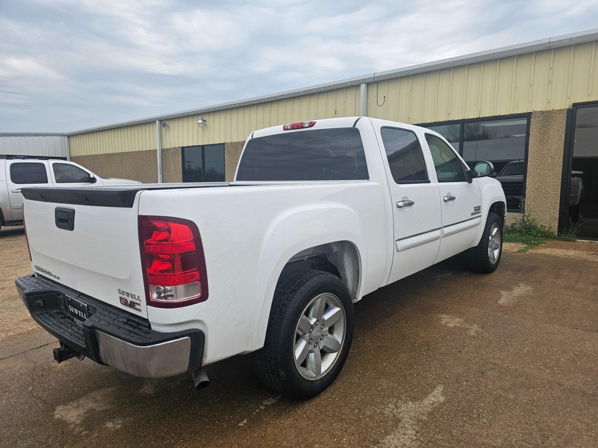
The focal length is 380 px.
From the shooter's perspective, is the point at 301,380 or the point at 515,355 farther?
the point at 515,355

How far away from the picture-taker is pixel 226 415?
7.52ft

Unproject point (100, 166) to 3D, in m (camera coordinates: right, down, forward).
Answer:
(-9.72, -2.80, 18.84)

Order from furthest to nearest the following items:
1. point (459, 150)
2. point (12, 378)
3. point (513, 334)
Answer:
point (459, 150) > point (513, 334) > point (12, 378)

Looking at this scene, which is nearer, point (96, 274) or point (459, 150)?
point (96, 274)

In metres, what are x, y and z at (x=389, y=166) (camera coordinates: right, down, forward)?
(0.75, -0.48, 3.19)

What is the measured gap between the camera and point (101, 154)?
1873 centimetres

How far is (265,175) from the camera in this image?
386 centimetres

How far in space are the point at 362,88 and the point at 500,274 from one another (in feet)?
19.6

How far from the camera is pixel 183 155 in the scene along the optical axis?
1470 centimetres

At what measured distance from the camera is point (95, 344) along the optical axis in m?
1.89

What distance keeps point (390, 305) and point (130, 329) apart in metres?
2.89

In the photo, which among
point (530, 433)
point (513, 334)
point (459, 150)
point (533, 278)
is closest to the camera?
point (530, 433)

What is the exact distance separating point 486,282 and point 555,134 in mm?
4360

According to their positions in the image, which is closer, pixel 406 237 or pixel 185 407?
pixel 185 407

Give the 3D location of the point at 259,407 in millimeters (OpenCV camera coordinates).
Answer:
(-244, 1128, 2359)

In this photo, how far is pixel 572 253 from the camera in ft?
21.1

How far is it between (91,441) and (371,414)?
156 cm

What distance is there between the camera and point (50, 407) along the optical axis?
2.41 meters

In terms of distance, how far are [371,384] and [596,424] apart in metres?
1.25

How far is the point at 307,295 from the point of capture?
2.28 meters

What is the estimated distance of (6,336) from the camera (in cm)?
353

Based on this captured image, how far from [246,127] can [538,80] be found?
26.6ft
